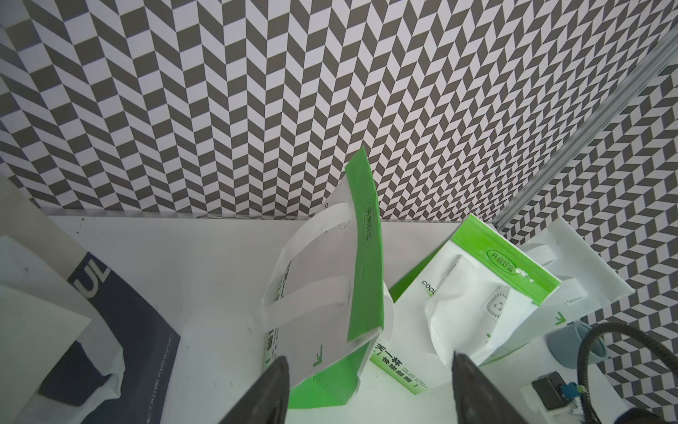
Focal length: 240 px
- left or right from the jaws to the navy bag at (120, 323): left
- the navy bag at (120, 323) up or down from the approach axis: down
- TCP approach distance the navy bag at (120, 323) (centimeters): 9
